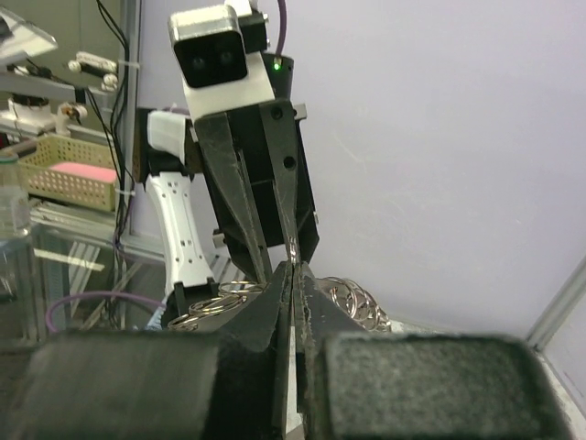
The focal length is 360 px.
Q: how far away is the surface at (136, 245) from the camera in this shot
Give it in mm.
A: 799 mm
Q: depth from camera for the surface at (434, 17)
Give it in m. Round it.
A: 0.60 m
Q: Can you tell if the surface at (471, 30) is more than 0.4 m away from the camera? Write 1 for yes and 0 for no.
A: 1
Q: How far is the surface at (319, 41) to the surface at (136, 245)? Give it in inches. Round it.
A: 22 in
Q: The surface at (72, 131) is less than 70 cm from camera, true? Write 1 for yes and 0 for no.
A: 0
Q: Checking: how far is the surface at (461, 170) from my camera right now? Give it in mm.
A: 710 mm
